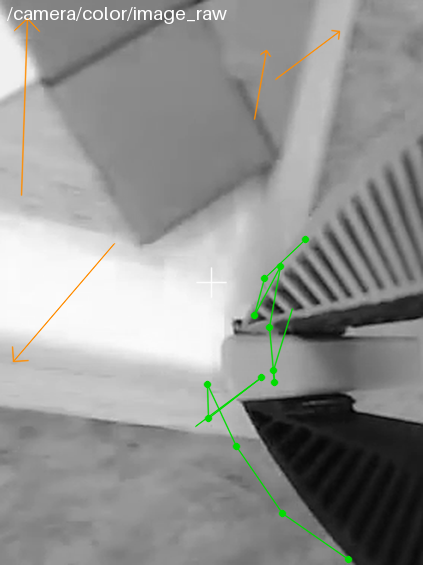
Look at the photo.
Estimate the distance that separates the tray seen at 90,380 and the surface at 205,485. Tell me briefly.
Close to 40 mm.
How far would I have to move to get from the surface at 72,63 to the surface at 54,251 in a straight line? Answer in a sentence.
That's roughly 36 mm.
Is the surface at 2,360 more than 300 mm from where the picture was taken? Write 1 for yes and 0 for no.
0
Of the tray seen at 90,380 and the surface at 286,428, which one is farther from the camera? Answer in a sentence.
The tray seen at 90,380, it's more distant.
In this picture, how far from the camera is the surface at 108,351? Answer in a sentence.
It's 145 mm away.
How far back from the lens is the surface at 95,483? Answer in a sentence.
The camera is 147 mm from the surface at 95,483.
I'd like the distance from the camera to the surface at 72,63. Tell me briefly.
133 mm from the camera.
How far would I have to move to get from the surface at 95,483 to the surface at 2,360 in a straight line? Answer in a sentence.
That's roughly 36 mm.
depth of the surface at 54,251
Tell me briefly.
Close to 139 mm.
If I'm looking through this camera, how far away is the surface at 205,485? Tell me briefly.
Close to 159 mm.
